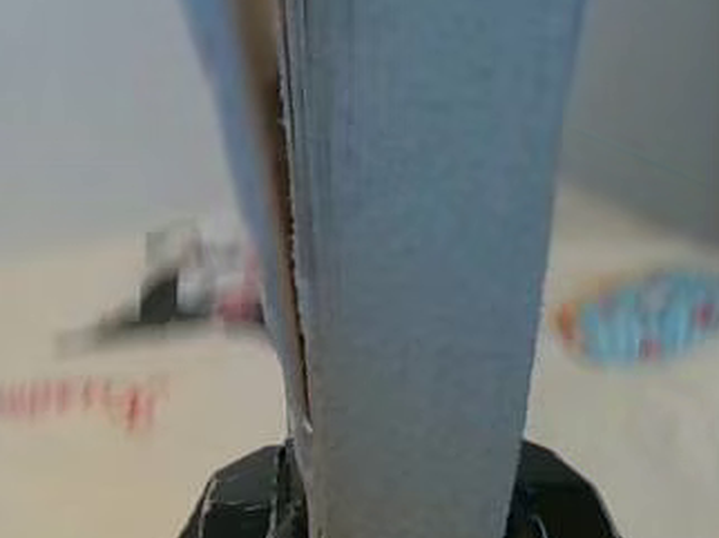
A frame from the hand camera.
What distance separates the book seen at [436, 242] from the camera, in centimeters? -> 5.9 cm from the camera.
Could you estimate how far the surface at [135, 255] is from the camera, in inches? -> Maybe 32.1 in.
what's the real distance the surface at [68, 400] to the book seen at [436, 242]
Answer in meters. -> My estimate is 0.601 m.
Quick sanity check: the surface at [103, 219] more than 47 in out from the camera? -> No.
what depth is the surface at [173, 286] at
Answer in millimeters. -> Roughly 772 mm from the viewpoint.
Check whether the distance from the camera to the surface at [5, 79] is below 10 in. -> No.
